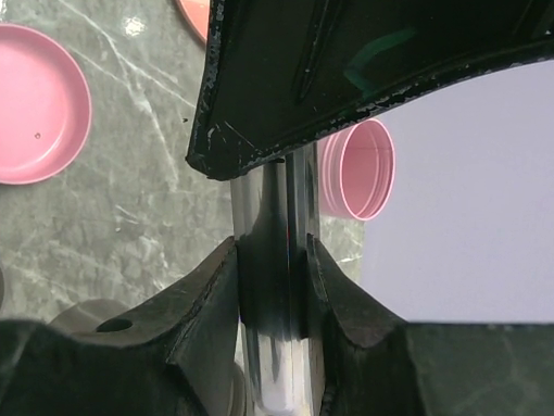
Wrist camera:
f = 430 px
Input: How far does the camera sit from the spot at <441, 45> in cm? A rough figure will do. Digits only.
Output: 8
Input: what depth is the spot at <510, 236> at
I need it in cm. A rough figure will do. Digits only.
Output: 60
Input: What's the distance to the spot at <466, 93> from the camera position in cm? A rough figure will do. Digits only.
Output: 65
Input: Please tell me the depth of the spot at <284, 263> as seen from the camera. I need it in cm. A rough figure will do. Digits only.
Output: 13
Input: What distance is the spot at <478, 235> from the camera at in cm? A rough figure will do. Digits only.
Output: 62
